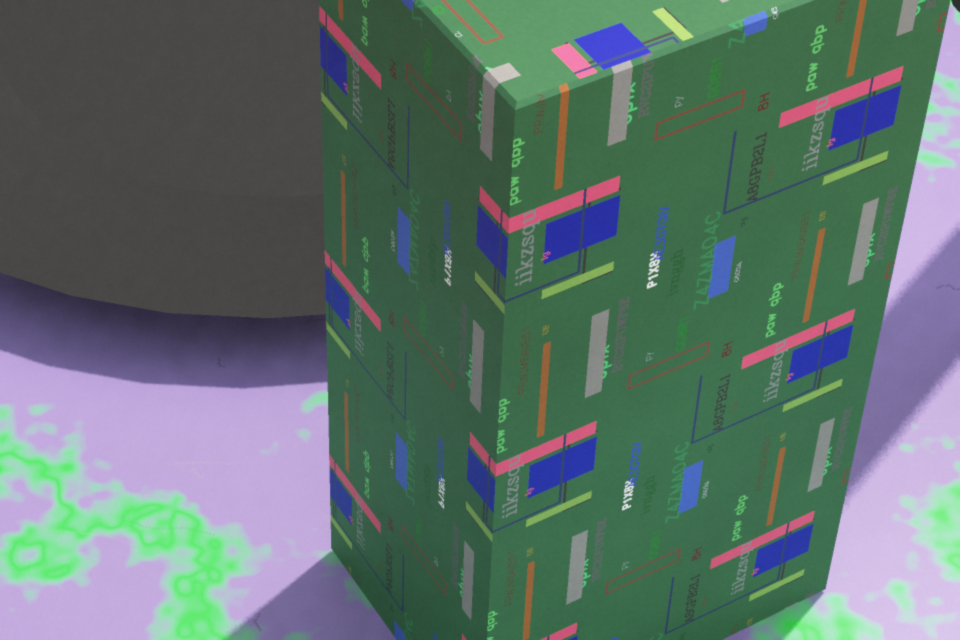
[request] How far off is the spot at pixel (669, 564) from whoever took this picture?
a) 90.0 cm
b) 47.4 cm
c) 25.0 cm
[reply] b) 47.4 cm
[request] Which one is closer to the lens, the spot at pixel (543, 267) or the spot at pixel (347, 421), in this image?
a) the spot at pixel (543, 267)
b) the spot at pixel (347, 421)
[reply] a) the spot at pixel (543, 267)
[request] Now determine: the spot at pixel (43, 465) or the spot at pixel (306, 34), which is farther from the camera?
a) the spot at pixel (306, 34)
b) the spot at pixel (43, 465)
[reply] a) the spot at pixel (306, 34)
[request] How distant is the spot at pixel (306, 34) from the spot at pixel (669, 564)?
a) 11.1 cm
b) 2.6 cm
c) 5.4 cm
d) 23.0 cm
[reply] d) 23.0 cm
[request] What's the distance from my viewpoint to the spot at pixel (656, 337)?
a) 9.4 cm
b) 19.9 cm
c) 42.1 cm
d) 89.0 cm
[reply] c) 42.1 cm
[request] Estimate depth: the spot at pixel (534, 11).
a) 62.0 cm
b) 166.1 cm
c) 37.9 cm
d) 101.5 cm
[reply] c) 37.9 cm
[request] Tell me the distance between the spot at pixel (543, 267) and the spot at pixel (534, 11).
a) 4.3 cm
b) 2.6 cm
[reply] a) 4.3 cm
